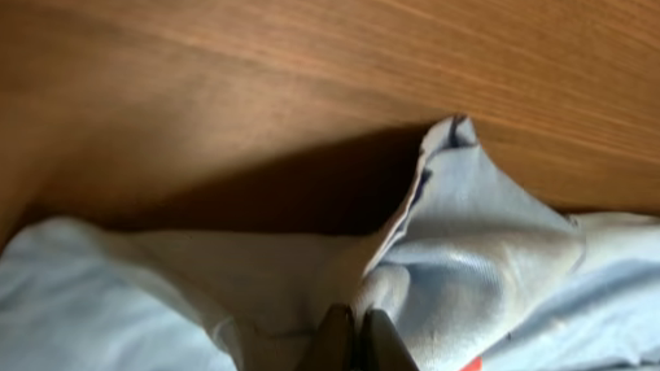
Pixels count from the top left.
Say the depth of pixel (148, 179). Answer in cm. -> About 17.7 cm.
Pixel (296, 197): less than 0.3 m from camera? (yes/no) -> Yes.
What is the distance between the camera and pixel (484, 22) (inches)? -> About 8.9 in.
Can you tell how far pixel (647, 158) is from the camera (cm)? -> About 32.0 cm.
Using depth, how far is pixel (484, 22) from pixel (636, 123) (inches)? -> About 6.8 in.
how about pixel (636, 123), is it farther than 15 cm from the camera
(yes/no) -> Yes.
